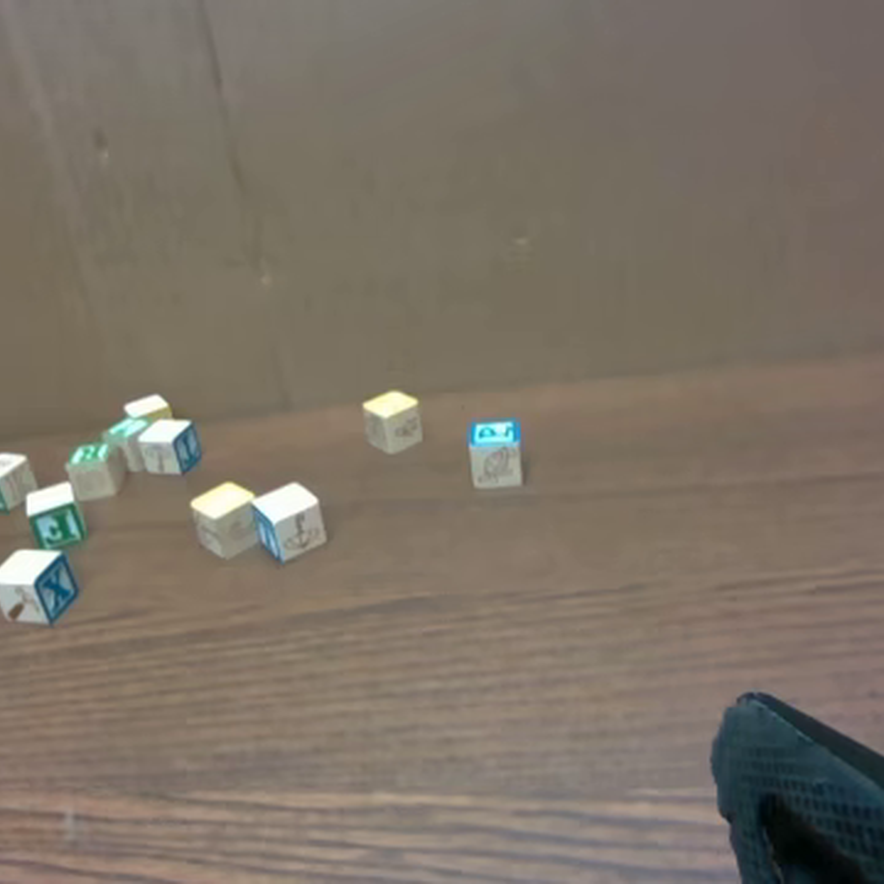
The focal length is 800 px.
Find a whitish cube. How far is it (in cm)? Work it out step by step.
Location: (290, 531)
Edges: (276, 492), (302, 553)
Size in the image = sqrt((302 - 276)**2 + (553 - 492)**2) = 66 px
Actual size ~ 3.8 cm
Depth = focal length * actual size / size in the image = 800 * 3.8 / 66 = 46.1 cm
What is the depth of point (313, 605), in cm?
41.7
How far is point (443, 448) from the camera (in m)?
0.548
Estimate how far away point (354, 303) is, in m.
0.613
